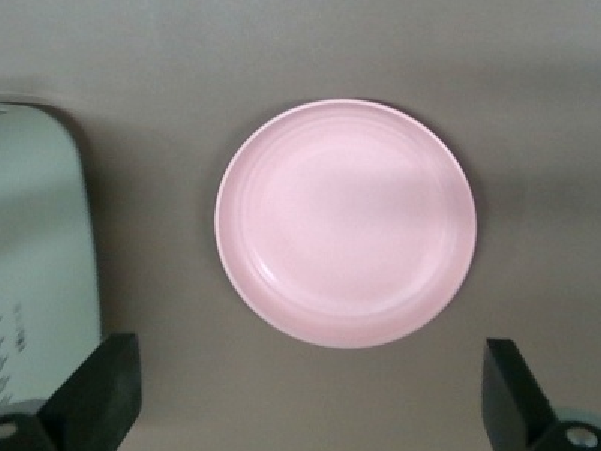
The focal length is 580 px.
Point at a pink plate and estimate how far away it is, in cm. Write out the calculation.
Position in the image: (345, 224)
Opposite edges: (215, 224), (475, 224)
Apparent span = 475 - 215 = 260 px
Real span ~ 20.3 cm
Depth = focal length * real span / apparent span = 580 * 20.3 / 260 = 45.3 cm
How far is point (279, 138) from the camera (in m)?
0.449
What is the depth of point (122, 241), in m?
0.475
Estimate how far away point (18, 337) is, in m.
0.360
